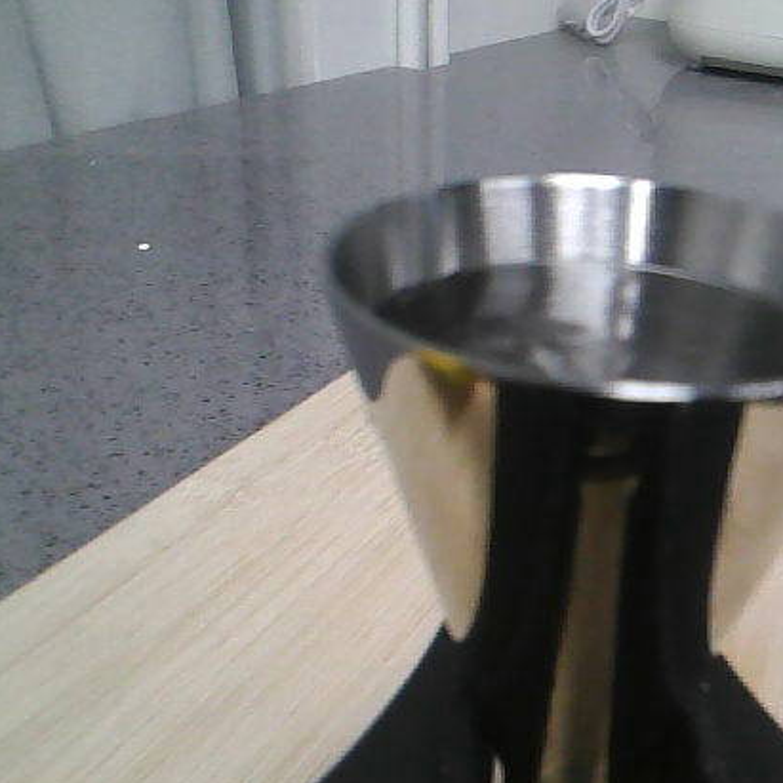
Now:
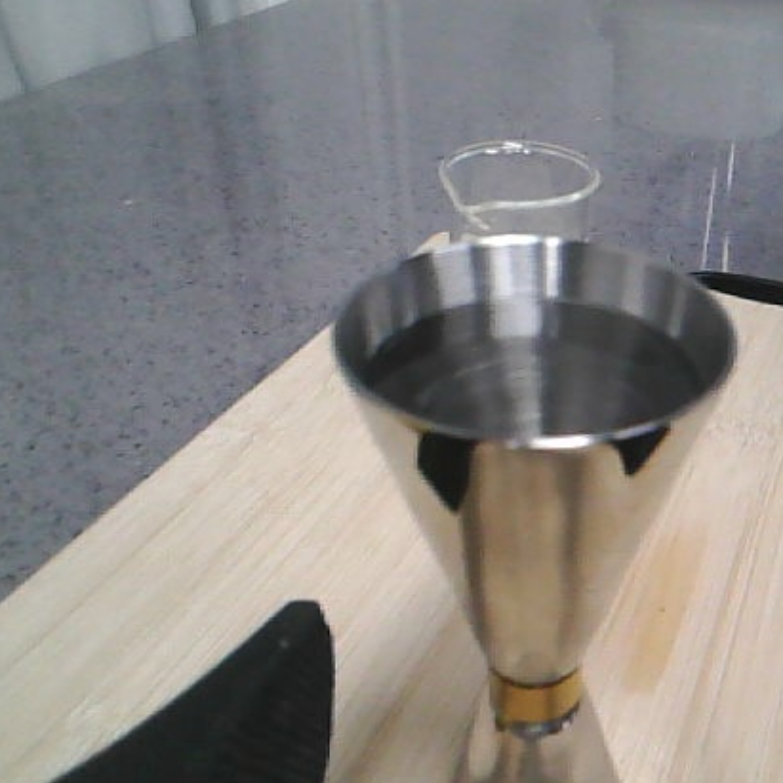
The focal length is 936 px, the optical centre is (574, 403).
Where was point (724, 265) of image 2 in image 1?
hidden
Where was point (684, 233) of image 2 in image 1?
hidden
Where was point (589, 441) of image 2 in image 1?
moved
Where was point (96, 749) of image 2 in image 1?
out of view
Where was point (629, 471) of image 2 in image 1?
moved
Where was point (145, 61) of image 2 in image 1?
[183, 121]
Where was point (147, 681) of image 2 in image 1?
[61, 782]
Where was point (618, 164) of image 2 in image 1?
hidden
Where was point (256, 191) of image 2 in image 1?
[278, 245]
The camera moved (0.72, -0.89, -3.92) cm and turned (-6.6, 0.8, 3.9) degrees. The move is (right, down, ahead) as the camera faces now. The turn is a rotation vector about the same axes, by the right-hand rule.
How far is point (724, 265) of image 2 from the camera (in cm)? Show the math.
In image 1: hidden, so can't triangulate
Depth by eye ≈ 42.2 cm
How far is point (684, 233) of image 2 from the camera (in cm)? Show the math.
In image 1: hidden, so can't triangulate
Depth by eye ≈ 44.9 cm
